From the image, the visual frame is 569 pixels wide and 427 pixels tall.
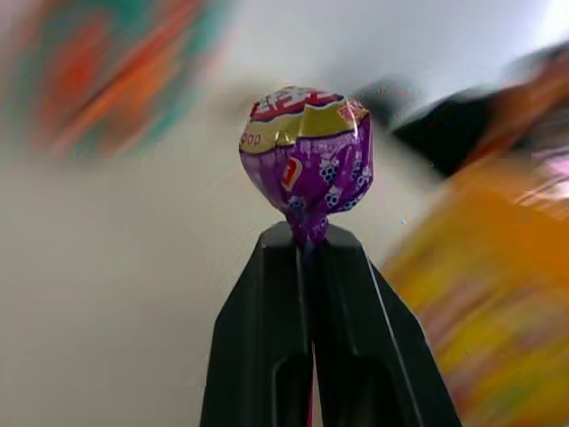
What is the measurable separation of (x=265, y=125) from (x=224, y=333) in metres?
0.042

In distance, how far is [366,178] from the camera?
83 millimetres

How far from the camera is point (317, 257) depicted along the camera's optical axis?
0.083m

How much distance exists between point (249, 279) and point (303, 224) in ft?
0.053

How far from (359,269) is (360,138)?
26mm

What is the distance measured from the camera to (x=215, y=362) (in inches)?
2.38

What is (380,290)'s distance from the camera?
7.2cm

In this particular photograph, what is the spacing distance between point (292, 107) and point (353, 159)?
17 millimetres

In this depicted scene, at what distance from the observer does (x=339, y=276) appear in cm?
7.3

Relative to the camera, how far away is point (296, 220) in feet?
0.269

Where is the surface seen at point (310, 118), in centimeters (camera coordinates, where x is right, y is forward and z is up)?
(0.5, 8.0, 1.9)

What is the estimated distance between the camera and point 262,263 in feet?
0.249

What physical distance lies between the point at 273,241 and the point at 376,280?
22mm

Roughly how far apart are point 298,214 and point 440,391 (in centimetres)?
3.9

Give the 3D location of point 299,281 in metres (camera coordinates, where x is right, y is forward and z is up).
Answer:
(0.003, 0.072, -0.012)

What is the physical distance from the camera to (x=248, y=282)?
0.073 metres

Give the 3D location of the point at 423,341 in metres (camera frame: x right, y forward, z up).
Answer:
(0.022, 0.065, -0.020)

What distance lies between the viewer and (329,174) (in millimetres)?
78
